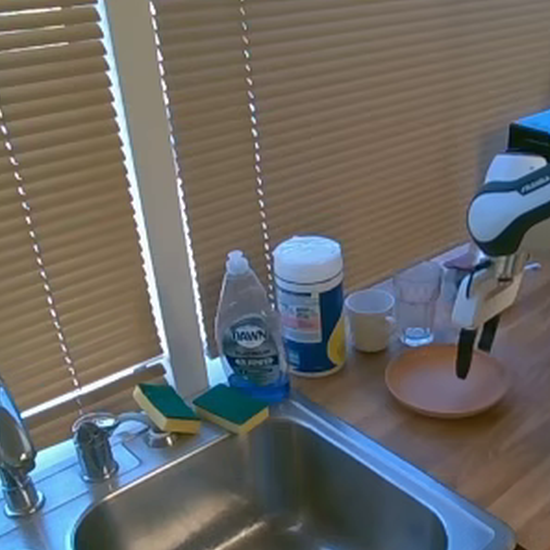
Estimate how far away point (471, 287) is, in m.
1.078
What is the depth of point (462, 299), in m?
1.086
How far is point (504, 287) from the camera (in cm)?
117.6
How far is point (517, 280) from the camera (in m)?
1.223
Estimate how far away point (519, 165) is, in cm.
105.8
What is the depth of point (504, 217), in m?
0.955
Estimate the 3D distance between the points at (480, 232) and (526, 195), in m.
0.082
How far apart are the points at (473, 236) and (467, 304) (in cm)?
12.2
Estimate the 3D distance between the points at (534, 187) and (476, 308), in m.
0.222
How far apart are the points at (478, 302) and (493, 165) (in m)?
0.199
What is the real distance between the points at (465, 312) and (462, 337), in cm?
7.1
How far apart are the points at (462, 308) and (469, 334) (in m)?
0.064
